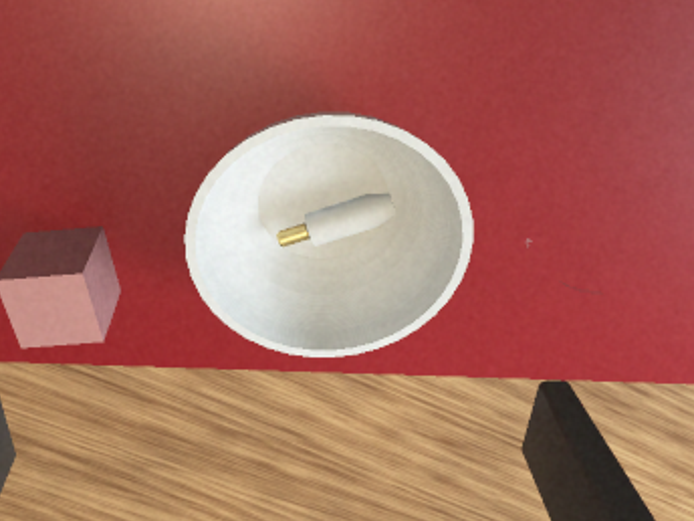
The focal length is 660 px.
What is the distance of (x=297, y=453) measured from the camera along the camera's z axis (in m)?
0.296

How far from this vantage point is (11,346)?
0.247 m

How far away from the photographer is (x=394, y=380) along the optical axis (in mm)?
275

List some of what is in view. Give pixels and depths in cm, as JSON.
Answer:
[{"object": "plug", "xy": [339, 221], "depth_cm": 21.0}, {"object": "cube", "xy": [59, 287], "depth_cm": 20.1}, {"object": "bowl", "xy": [341, 275], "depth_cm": 23.2}]

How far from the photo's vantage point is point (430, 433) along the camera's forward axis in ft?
0.967

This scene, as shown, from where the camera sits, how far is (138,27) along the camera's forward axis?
0.185m

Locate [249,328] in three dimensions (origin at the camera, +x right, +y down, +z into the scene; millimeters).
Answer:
(-32, 22, 213)

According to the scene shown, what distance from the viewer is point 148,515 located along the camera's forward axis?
0.313 meters

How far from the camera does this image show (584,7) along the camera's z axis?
19.5 cm

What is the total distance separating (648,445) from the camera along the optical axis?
310mm
